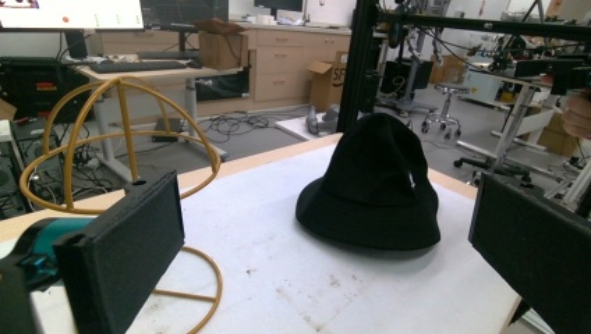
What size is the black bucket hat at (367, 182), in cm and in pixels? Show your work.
True size ≈ 20.4 cm
Endpoints: (367, 116), (367, 245)
Size in the image = 245 - 116 = 129 px
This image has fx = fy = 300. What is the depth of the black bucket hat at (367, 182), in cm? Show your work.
Distance from the camera = focal length · true size / size in the image = 300 · 20.4 / 129 = 47.4 cm
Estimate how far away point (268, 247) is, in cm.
45.9
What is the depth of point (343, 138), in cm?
50.8
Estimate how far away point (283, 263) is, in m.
0.431
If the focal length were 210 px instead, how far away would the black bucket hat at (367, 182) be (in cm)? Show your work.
Distance from the camera = focal length · true size / size in the image = 210 · 20.4 / 129 = 33.2 cm
